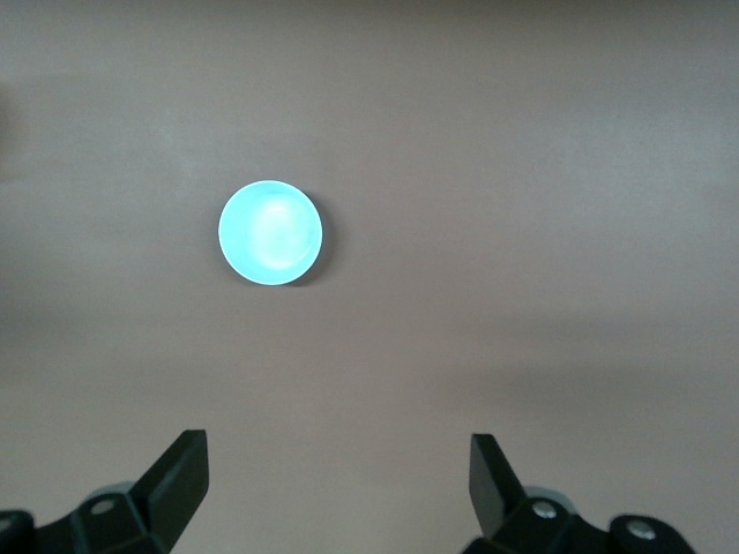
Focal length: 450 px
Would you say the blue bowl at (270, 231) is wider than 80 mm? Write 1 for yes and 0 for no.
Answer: 1
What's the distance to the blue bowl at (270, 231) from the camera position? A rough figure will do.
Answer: It's 55 cm away.
